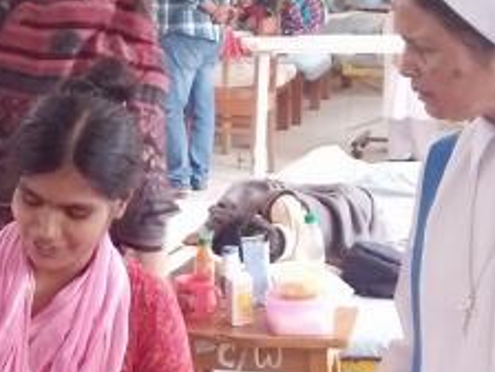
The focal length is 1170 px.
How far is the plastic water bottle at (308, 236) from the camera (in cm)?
361.7
